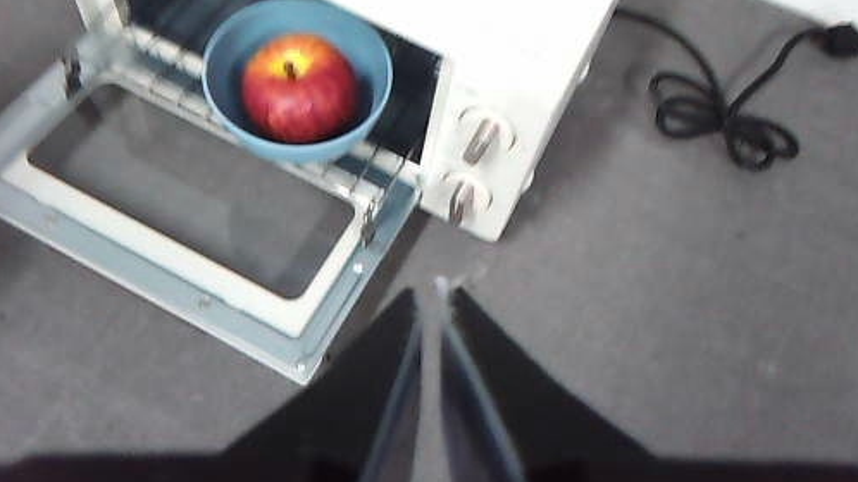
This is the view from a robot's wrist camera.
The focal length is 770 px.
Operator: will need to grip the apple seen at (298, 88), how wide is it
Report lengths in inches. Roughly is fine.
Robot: Approximately 3 in.
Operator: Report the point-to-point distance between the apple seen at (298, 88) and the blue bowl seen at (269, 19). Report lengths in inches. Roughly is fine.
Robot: About 3 in, straight-line.
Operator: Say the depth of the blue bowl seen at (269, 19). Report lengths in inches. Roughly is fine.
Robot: It's about 21 in away.
